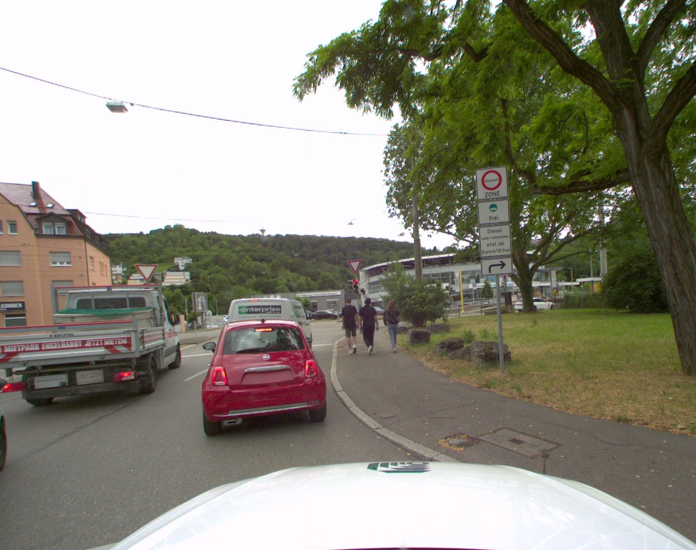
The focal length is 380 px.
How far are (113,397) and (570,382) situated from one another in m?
7.92

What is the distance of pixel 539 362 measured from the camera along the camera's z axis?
6.98 meters

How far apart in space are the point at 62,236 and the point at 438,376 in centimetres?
5158

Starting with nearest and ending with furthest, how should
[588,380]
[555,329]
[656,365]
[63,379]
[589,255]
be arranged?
[588,380], [656,365], [63,379], [555,329], [589,255]

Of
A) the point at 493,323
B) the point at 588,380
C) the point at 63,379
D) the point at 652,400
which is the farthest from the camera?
the point at 493,323

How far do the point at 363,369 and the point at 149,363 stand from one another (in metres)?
4.54

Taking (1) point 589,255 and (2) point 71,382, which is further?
(1) point 589,255

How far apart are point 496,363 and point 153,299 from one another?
8.20 meters

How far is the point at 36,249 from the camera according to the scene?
1807 inches

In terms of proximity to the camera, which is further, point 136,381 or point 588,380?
point 136,381

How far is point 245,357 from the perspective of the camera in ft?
16.7

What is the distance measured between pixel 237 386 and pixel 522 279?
2394 cm

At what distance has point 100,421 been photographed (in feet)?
20.9

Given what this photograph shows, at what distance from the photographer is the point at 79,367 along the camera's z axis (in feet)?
23.4

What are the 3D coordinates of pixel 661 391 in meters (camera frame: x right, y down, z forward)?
(4.32, 1.56, 4.55)

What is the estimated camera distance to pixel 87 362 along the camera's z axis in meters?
7.60

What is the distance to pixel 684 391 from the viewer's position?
445cm

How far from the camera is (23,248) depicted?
1789 inches

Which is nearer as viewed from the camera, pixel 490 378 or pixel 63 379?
pixel 490 378

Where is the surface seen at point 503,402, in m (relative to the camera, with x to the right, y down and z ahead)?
(2.32, 1.86, 5.18)

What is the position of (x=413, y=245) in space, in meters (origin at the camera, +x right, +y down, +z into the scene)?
(3.99, -1.70, 22.18)

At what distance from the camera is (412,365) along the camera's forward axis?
914cm

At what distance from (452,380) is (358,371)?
2628 millimetres
